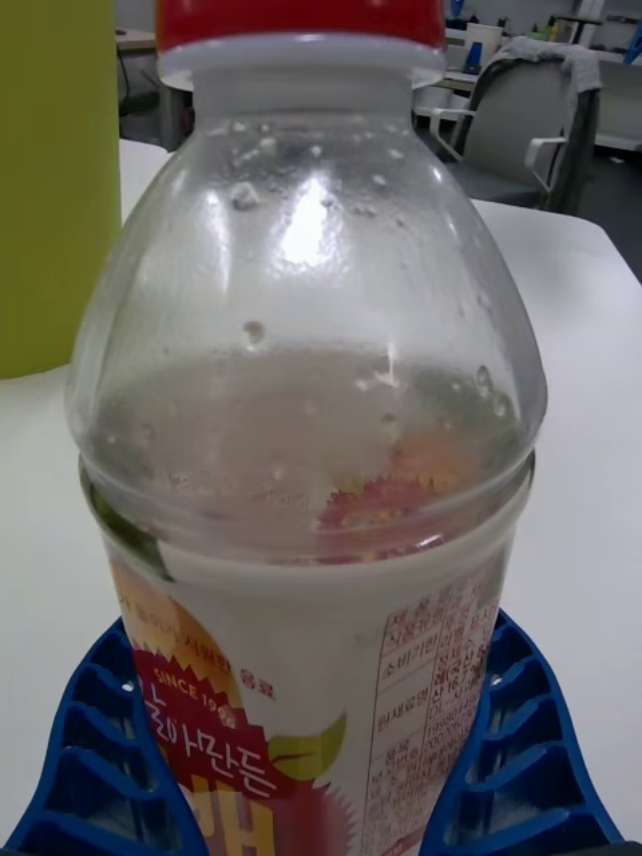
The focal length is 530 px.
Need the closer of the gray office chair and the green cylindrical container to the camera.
green cylindrical container
